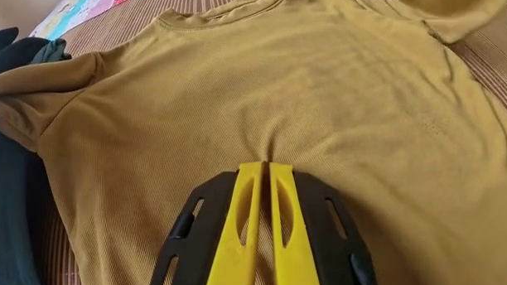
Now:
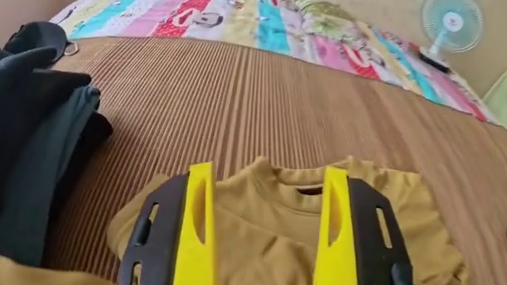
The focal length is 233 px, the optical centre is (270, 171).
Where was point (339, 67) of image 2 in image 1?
out of view
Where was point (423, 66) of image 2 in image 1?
out of view
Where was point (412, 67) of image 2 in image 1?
out of view
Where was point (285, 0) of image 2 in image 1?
out of view
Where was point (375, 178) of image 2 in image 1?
[373, 15]
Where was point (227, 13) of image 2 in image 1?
out of view
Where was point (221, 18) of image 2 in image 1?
out of view
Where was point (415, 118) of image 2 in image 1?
out of view
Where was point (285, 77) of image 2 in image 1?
out of view
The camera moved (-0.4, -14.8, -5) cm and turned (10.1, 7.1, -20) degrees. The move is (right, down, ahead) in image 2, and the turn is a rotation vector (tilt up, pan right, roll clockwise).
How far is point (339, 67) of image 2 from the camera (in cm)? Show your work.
Same point in image 1: out of view, so can't triangulate
Depth ≈ 76.4 cm
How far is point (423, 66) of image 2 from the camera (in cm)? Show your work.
Same point in image 1: out of view, so can't triangulate
Depth ≈ 108.9 cm
